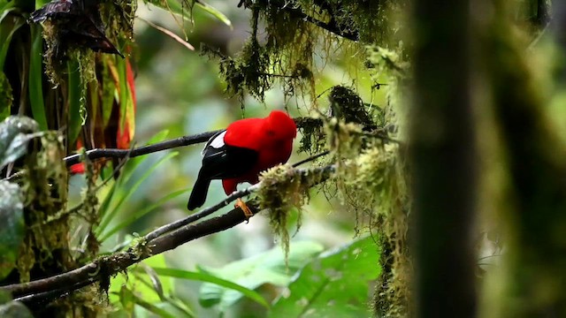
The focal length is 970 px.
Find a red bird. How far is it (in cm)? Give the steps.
Pixel: (244, 154)
Edges: (187, 205), (292, 118)
Apparent size = √((292 - 187)² + (205 - 118)²) = 136 px
Physical size ≈ 28.1 cm
Depth = focal length · physical size / apparent size = 970 · 28.1 / 136 = 200.4 cm
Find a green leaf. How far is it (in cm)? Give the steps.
Pixel: (257, 272)
Edges: (199, 297), (321, 246)
Apparent size = √((321 - 199)² + (297 - 246)²) = 132 px
Physical size ≈ 36.0 cm
Depth = focal length · physical size / apparent size = 970 · 36.0 / 132 = 264.5 cm
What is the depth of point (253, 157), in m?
2.018
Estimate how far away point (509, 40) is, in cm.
109.4
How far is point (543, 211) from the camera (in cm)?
108.5
